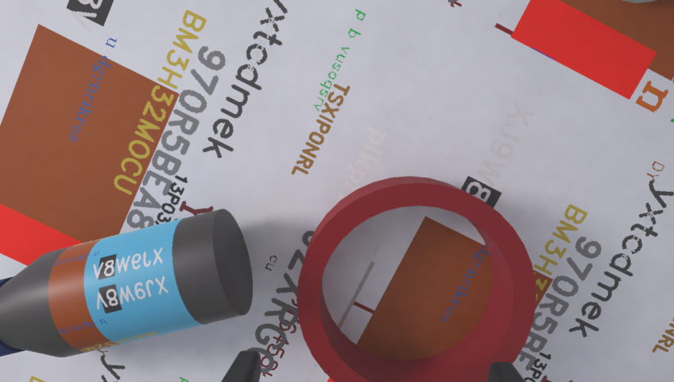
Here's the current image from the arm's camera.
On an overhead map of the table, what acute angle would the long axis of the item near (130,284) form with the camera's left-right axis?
14 deg
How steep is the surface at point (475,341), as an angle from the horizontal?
90 deg
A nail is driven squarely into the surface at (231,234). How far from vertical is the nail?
90 deg
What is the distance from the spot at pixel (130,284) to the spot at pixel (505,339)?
142 millimetres
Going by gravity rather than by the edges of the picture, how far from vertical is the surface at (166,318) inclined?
61 deg
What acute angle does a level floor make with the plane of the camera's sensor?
8 deg
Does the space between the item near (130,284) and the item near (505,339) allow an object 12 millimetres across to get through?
yes
